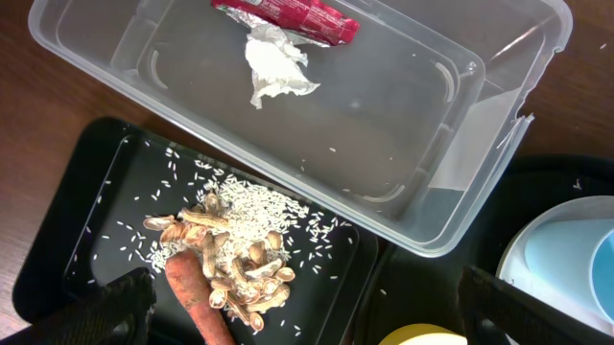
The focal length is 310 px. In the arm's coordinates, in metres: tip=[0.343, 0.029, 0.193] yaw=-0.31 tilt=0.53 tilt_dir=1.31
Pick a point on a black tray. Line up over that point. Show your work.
Black tray: pixel (118, 169)
Going straight down, the gripper lands at: (312, 224)
Error right in the image ≈ -0.190 m
Error up in the image ≈ 0.050 m
Image right, in the arm's axes = (cos(yaw), sin(yaw)) = (cos(-0.31), sin(-0.31)) = (0.952, -0.305)
Image up, in the arm's axes = (-sin(yaw), cos(yaw)) = (0.305, 0.952)
Move = error right * image right + error up * image up = -0.190 * (0.952, -0.305) + 0.050 * (0.305, 0.952) = (-0.166, 0.106) m
New position = tip + move = (0.343, 0.029) + (-0.166, 0.106) = (0.177, 0.135) m
Distance to move = sqrt((-0.166)^2 + 0.106^2) = 0.197 m
Lined up to begin with (within 0.02 m)? 0.197 >= 0.02, so no
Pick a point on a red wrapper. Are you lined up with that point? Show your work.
Red wrapper: pixel (303, 15)
Going straight down, the gripper lands at: (312, 224)
Error right in the image ≈ -0.011 m
Error up in the image ≈ 0.197 m
Image right, in the arm's axes = (cos(yaw), sin(yaw)) = (cos(-0.31), sin(-0.31)) = (0.952, -0.305)
Image up, in the arm's axes = (-sin(yaw), cos(yaw)) = (0.305, 0.952)
Move = error right * image right + error up * image up = -0.011 * (0.952, -0.305) + 0.197 * (0.305, 0.952) = (0.050, 0.191) m
New position = tip + move = (0.343, 0.029) + (0.050, 0.191) = (0.393, 0.220) m
Distance to move = sqrt(0.050^2 + 0.191^2) = 0.197 m
Lined up (within 0.02 m)? 0.197 >= 0.02, so no
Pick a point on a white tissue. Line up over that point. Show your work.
White tissue: pixel (273, 56)
Going straight down, the gripper lands at: (312, 224)
Error right in the image ≈ -0.033 m
Error up in the image ≈ 0.142 m
Image right, in the arm's axes = (cos(yaw), sin(yaw)) = (cos(-0.31), sin(-0.31)) = (0.952, -0.305)
Image up, in the arm's axes = (-sin(yaw), cos(yaw)) = (0.305, 0.952)
Move = error right * image right + error up * image up = -0.033 * (0.952, -0.305) + 0.142 * (0.305, 0.952) = (0.012, 0.145) m
New position = tip + move = (0.343, 0.029) + (0.012, 0.145) = (0.355, 0.174) m
Distance to move = sqrt(0.012^2 + 0.145^2) = 0.145 m
Lined up to begin with (within 0.02 m)? 0.145 >= 0.02, so no
